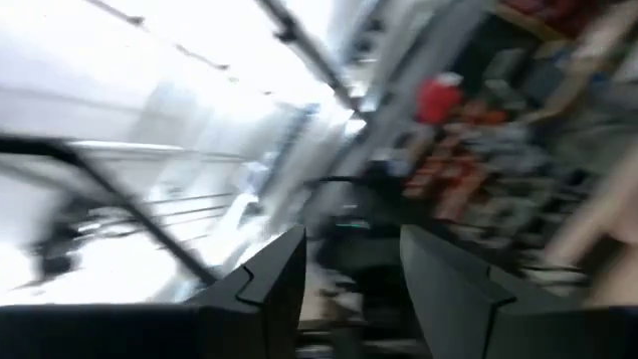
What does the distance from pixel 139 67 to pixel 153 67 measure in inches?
4.42

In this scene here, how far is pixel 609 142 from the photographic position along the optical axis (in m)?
2.305

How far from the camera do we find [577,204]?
183.9cm

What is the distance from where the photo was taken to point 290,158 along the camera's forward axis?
4.707m

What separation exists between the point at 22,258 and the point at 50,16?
5.973 ft

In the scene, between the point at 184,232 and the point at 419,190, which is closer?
the point at 419,190

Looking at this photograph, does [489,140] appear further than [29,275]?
No

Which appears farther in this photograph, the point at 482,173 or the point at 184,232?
the point at 184,232

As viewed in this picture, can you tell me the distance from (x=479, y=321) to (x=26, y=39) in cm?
243.5

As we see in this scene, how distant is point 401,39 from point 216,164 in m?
2.921

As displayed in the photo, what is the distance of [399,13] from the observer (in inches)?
169.85

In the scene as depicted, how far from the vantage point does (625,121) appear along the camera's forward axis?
1987 millimetres

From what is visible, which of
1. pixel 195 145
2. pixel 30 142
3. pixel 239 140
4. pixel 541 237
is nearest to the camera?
pixel 30 142

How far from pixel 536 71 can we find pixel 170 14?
244.0cm

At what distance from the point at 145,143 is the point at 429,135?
235.4 centimetres

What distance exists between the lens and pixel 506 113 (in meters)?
2.092

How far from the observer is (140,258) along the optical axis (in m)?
3.404

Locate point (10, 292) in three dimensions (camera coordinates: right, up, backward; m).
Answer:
(-2.392, -0.872, -2.511)

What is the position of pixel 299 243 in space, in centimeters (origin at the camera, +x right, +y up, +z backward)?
(-0.5, -1.8, -8.9)

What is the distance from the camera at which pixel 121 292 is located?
342.5cm

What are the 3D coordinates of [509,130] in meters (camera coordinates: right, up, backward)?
(1.170, 0.302, -1.976)

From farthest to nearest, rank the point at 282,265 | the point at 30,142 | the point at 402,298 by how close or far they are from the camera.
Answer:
the point at 30,142
the point at 402,298
the point at 282,265

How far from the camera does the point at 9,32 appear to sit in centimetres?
166.6
